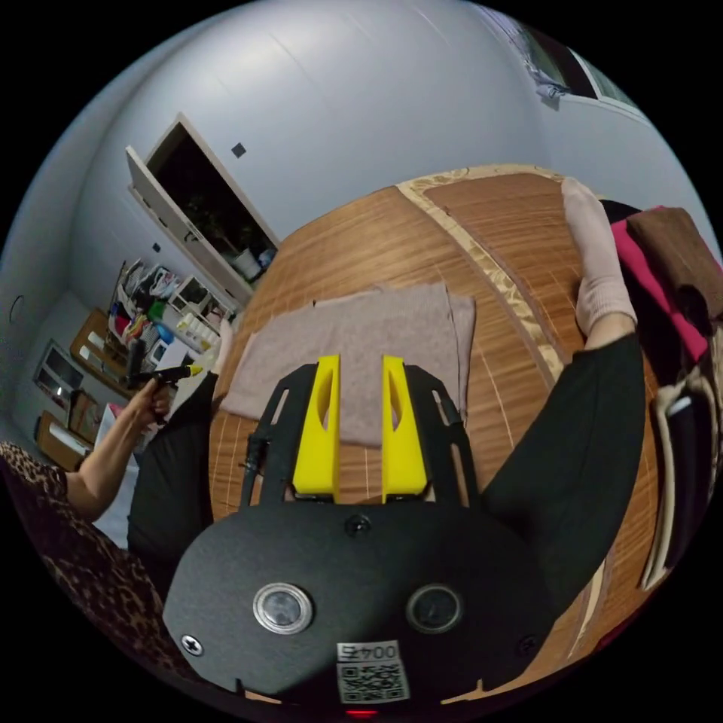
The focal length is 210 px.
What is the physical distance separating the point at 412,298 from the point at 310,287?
49.5cm

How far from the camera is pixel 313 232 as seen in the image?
130.8 centimetres

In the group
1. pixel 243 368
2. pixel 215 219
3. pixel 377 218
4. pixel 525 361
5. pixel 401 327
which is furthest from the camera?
pixel 215 219

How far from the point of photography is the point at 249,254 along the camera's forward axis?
3.466 meters

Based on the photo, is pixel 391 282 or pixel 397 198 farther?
pixel 397 198

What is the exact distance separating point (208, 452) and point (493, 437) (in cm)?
84.3

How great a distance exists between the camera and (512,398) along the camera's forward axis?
323 mm

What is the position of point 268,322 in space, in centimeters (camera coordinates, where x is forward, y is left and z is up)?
(79.9, 38.7, 18.1)

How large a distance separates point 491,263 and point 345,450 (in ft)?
2.076

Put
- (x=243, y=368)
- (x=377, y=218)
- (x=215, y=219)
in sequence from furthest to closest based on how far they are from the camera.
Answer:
(x=215, y=219) > (x=377, y=218) > (x=243, y=368)

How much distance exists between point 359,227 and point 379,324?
2.680 ft

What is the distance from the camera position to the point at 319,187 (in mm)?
1765

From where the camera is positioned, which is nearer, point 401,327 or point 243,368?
point 401,327

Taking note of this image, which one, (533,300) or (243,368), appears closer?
(533,300)

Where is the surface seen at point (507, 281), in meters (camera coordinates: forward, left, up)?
(0.446, -0.378, 0.223)

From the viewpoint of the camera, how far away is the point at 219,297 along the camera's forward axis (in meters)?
2.852

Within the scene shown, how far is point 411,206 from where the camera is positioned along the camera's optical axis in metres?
0.930

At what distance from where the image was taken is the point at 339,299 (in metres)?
0.685

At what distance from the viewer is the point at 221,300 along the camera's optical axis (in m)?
2.907

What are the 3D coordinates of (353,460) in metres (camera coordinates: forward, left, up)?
(0.393, 0.019, -0.185)

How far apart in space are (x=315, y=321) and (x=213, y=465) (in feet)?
1.966

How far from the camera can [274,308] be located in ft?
2.883

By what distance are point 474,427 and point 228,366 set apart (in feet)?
2.993
